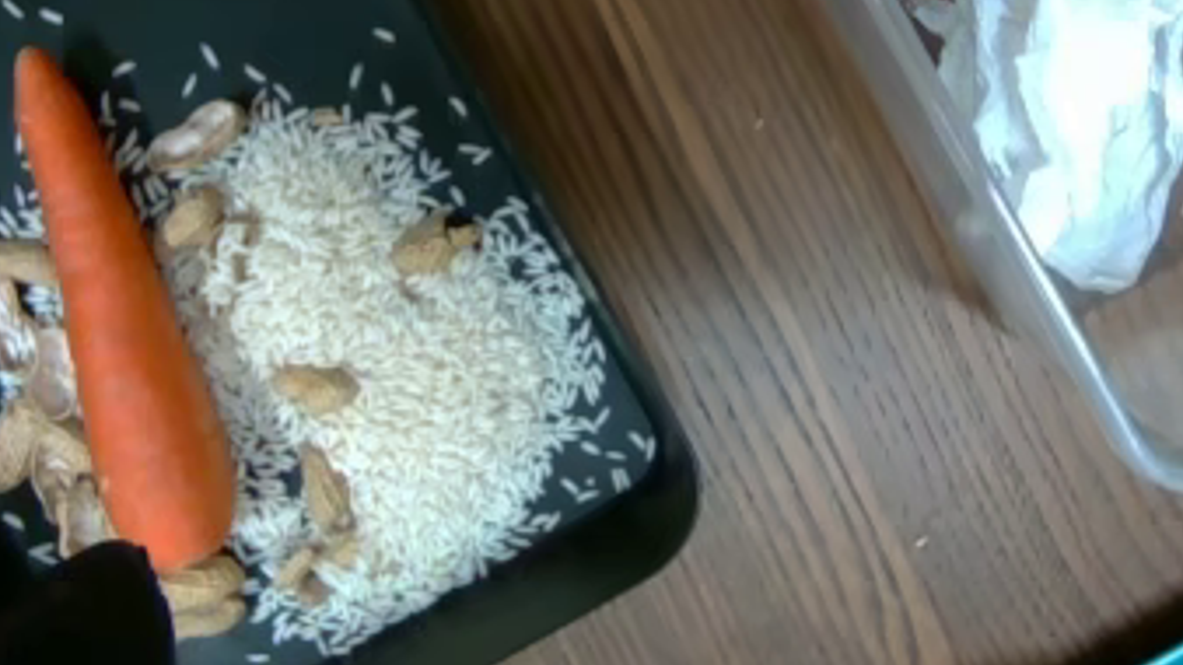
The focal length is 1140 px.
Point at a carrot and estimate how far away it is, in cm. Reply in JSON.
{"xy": [141, 393], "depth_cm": 28.1}
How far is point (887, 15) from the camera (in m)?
0.22
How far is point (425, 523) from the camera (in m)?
0.31
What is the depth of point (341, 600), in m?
0.31
